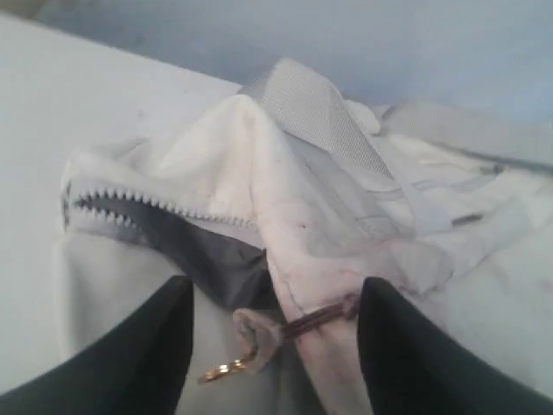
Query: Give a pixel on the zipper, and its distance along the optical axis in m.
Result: column 140, row 208, 0.177m
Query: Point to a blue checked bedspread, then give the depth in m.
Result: No blue checked bedspread in view, so I can't say.
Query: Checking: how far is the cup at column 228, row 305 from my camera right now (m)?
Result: I can't spot any cup.
